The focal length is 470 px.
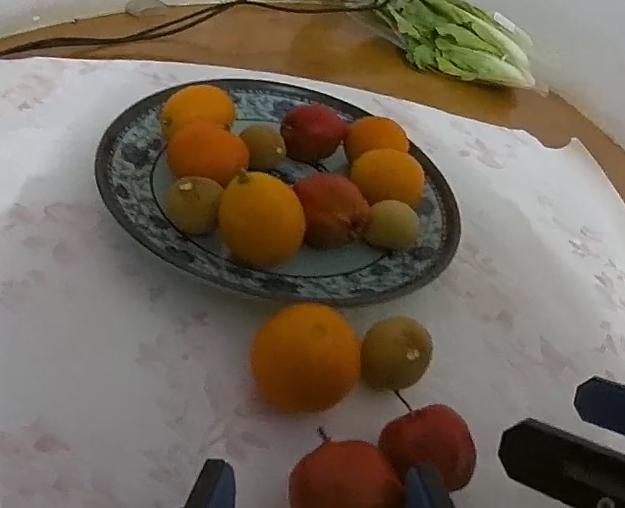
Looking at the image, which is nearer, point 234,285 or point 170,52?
point 234,285

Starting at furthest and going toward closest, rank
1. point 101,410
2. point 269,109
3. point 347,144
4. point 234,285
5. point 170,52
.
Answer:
point 170,52 > point 269,109 > point 347,144 > point 234,285 > point 101,410

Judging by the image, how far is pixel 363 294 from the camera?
17.9 centimetres

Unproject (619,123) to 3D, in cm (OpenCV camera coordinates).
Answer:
(43.9, -21.6, 57.0)

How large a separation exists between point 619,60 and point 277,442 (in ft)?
2.286

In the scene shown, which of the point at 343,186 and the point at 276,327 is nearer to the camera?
the point at 276,327

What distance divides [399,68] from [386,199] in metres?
0.284

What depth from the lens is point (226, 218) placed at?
16.7 cm

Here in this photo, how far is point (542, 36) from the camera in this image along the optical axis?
24.13 inches

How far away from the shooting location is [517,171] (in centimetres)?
33.8

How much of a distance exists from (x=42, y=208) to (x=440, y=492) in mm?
192

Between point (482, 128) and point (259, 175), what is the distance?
0.276 metres

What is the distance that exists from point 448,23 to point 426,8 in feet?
0.101

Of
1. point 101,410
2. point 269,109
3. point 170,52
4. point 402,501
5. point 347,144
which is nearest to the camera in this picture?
point 402,501

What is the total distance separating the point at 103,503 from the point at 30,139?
199mm

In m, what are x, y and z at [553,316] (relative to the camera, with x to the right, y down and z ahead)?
(0.129, 0.029, 0.228)

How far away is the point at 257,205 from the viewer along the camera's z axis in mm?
166

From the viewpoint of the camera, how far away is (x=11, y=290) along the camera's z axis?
153 mm

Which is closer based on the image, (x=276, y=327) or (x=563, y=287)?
(x=276, y=327)

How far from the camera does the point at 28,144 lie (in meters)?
0.217

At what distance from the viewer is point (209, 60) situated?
1.147 ft

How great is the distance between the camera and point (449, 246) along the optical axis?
0.686 ft

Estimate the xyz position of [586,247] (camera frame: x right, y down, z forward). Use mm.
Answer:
(190, -13, 291)
